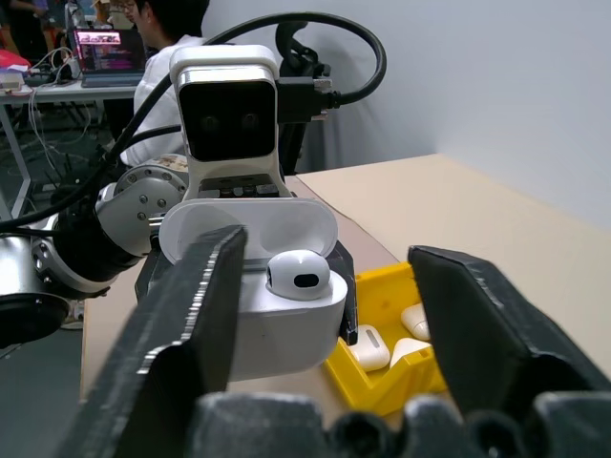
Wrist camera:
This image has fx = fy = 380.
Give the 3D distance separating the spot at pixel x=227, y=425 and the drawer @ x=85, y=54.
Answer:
no drawer in view
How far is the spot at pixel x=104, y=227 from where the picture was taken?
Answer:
10in
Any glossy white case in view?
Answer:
yes
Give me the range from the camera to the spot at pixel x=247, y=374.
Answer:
5in
